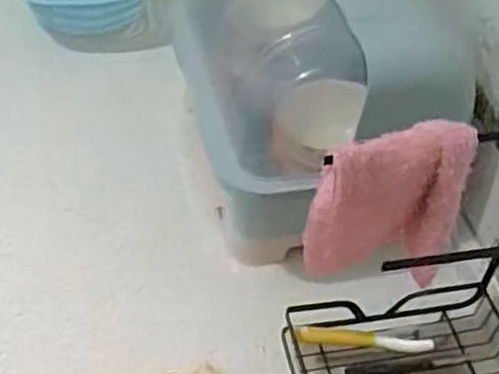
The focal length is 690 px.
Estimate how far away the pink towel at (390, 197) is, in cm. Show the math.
Opposite edges: (306, 270), (475, 130)
Real size ≈ 19.0 cm
Apparent size = √((475 − 306)² + (270 − 130)²) = 219 px
Depth = focal length × real size ÷ apparent size = 690 × 19.0 ÷ 219 = 59.9 cm
